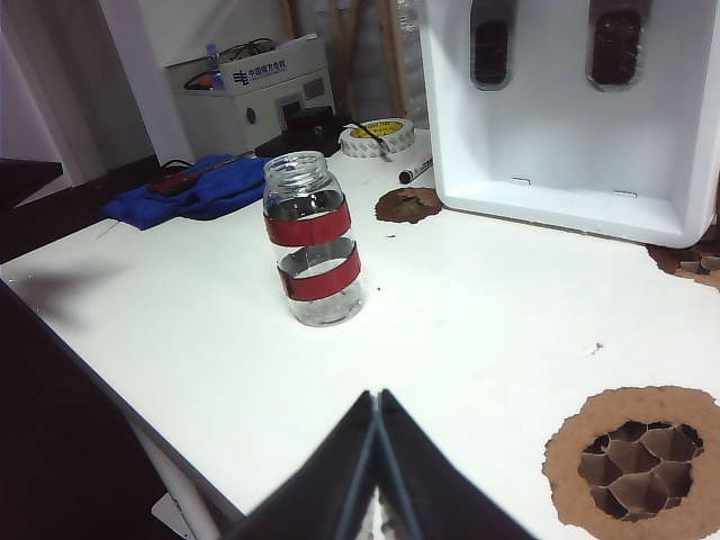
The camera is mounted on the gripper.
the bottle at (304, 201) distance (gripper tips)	277 mm.
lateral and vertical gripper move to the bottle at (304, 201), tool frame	Left by 40 mm, down by 65 mm.
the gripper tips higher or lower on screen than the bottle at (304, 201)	Lower.
